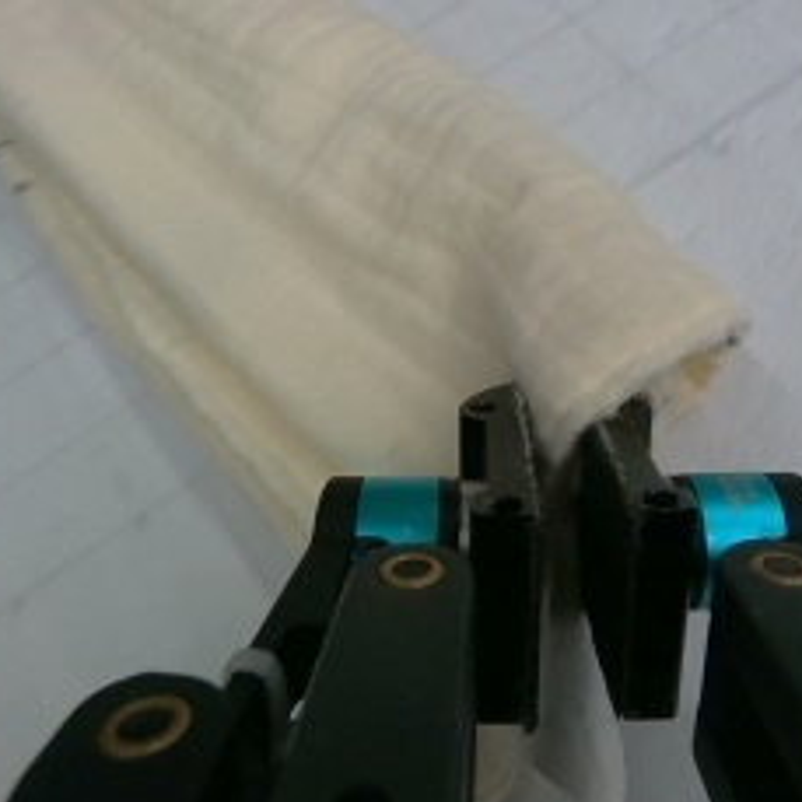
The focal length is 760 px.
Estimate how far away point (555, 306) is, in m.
0.12
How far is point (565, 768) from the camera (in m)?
0.09
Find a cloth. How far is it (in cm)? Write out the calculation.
Pixel: (348, 250)
Opposite edges: (124, 348), (443, 64)
Span in pixels = √((443 − 124)² + (348 − 64)²) = 427 px
Actual span ≈ 8.4 cm
Distance from the camera = focal length × actual span / span in pixels = 760 × 8.4 / 427 = 15.0 cm
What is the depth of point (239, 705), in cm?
5.8
